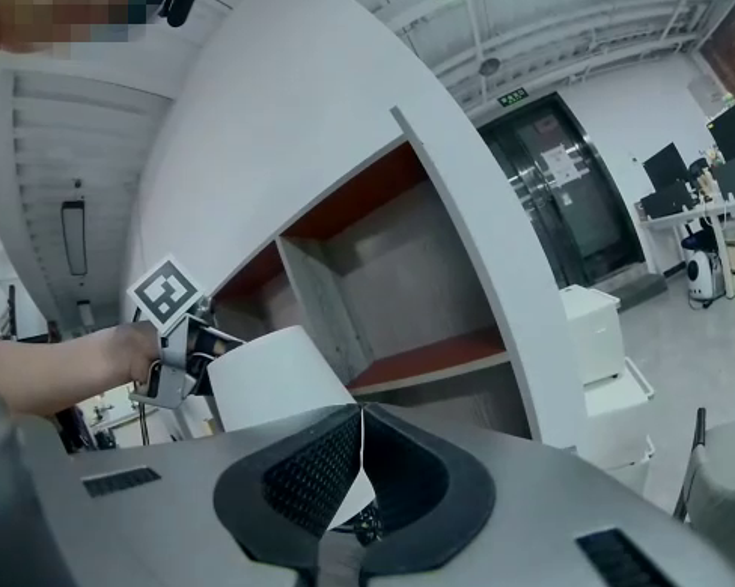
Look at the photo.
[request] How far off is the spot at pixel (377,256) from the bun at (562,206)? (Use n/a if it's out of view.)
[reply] n/a
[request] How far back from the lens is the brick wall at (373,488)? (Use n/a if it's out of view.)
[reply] n/a
[request] Is the lamp at (273,377) less than 10 centimeters out from the lens? Return a boolean. (Use n/a if it's out of view.)
[reply] False
